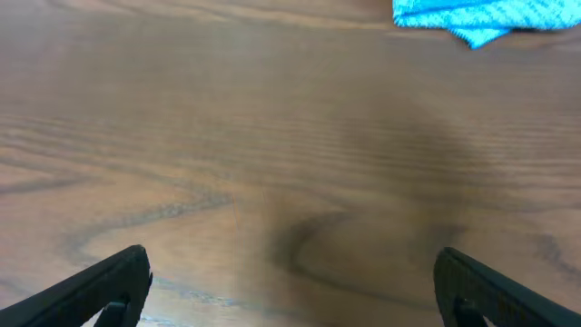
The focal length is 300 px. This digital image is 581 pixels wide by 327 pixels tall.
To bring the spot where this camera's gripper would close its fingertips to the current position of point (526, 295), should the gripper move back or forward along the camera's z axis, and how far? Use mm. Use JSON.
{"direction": "back", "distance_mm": 31}

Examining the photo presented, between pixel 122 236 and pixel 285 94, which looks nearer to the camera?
pixel 122 236

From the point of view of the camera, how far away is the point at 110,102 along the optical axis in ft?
0.793

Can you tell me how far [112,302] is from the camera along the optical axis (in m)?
0.080

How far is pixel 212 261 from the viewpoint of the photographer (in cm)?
18.6

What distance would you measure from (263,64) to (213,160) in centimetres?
10.0

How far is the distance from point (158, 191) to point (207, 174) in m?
0.036

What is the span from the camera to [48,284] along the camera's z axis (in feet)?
0.590

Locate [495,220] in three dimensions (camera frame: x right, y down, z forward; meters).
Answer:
(0.141, 0.040, 0.199)

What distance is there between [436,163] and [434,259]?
2.78 inches

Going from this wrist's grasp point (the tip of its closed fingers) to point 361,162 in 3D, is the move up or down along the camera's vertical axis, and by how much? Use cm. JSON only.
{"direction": "up", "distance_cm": 3.5}

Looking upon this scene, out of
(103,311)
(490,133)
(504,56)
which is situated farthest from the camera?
(504,56)

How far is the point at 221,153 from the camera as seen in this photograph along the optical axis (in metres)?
0.221

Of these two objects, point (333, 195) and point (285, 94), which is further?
point (285, 94)

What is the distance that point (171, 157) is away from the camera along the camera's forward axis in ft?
0.720

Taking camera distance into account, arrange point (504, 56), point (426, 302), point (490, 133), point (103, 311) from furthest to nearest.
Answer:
1. point (504, 56)
2. point (490, 133)
3. point (426, 302)
4. point (103, 311)

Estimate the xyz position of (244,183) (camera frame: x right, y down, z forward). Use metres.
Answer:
(-0.031, 0.015, 0.210)

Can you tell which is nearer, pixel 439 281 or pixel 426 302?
pixel 439 281

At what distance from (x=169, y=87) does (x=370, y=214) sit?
19.2 centimetres

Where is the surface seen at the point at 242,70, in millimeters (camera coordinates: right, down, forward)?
(-39, -80, 257)

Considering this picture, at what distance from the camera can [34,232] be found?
19.4 cm

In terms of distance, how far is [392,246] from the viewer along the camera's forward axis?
0.191 m

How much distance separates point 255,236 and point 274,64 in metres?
0.151

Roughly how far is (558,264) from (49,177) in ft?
1.151

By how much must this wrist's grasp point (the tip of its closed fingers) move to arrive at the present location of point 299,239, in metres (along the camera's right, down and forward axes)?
(0.008, 0.016, 0.098)

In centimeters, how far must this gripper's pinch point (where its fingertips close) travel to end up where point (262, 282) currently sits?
9.6

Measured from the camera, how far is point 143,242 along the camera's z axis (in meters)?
0.192
